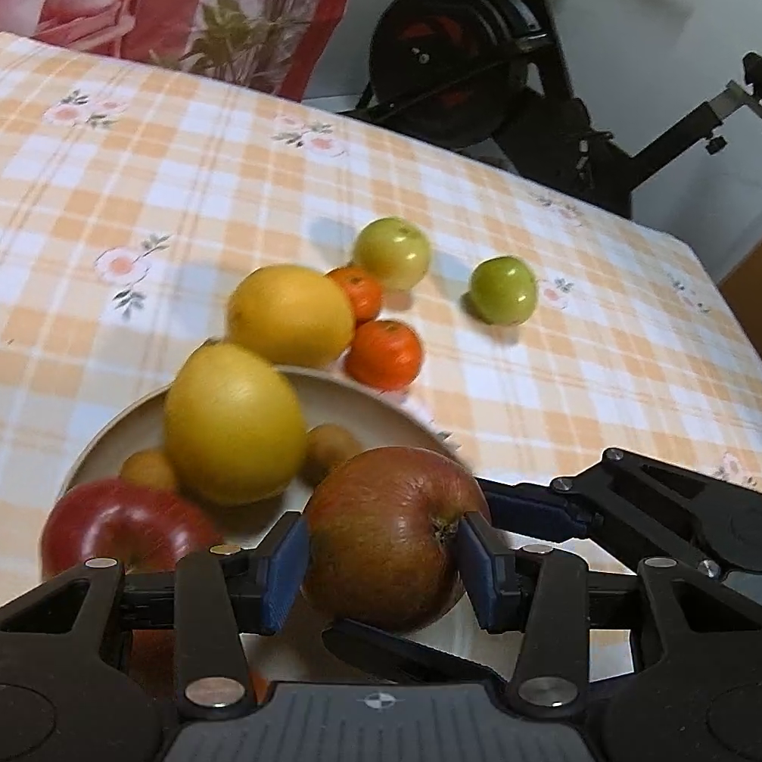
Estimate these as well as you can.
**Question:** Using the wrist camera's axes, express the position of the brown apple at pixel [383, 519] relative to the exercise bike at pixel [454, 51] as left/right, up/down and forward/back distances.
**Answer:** 0.186 meters to the left, 0.892 meters down, 1.081 meters back

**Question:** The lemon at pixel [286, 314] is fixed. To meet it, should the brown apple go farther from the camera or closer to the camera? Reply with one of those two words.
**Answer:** Farther

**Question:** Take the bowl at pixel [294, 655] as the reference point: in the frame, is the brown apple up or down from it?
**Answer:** Up

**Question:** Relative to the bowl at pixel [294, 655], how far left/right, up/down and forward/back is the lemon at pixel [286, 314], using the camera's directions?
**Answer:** 0.008 meters to the left, 0.138 meters up, 0.044 meters forward

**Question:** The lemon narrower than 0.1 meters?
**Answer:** Yes

